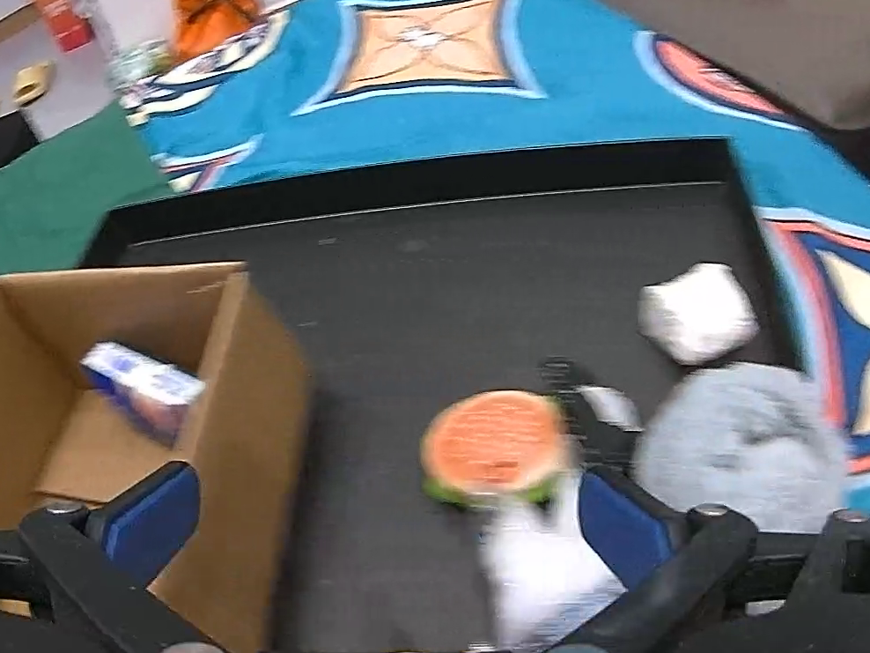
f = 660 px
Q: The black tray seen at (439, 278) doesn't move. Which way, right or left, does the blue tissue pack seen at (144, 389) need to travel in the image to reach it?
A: right
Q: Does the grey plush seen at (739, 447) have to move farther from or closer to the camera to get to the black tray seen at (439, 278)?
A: farther
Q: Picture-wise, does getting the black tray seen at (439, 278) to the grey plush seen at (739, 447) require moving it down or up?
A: down
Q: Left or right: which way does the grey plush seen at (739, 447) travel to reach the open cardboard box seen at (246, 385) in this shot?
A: left
